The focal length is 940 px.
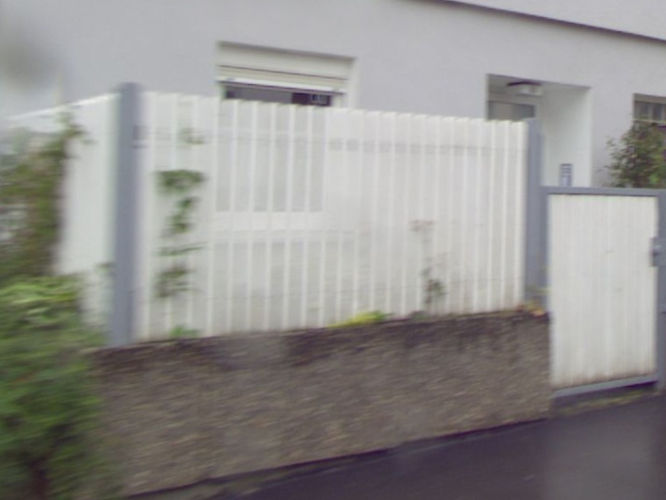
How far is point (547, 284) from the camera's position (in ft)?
17.1

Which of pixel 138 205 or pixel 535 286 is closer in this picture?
pixel 138 205

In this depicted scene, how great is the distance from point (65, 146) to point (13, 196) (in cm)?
44

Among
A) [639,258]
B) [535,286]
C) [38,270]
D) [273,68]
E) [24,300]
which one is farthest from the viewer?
[273,68]

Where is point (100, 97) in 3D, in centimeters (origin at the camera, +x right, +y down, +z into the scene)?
(-146, -94, 615)

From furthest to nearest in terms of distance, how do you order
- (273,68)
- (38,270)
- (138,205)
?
(273,68) → (38,270) → (138,205)

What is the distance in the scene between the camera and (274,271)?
435 centimetres

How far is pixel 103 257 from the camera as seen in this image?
4593mm

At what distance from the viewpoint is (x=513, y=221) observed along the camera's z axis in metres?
5.02

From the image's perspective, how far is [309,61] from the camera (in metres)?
6.98

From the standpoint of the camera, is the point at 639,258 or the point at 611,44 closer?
the point at 639,258

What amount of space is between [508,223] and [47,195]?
2.30 m

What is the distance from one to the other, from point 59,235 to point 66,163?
0.35 metres

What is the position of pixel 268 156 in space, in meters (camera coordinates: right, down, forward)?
(-0.28, -0.41, 4.24)

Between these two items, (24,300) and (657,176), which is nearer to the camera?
(24,300)

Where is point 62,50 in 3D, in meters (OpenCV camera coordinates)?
(-1.65, -1.20, 6.02)

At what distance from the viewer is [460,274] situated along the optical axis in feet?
15.9

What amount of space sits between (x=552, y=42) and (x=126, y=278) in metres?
5.29

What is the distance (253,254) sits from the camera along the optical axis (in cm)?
429

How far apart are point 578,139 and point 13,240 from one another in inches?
210

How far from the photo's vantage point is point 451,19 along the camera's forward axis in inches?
294

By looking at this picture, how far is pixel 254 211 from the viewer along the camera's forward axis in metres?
4.27

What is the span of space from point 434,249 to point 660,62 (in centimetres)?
517
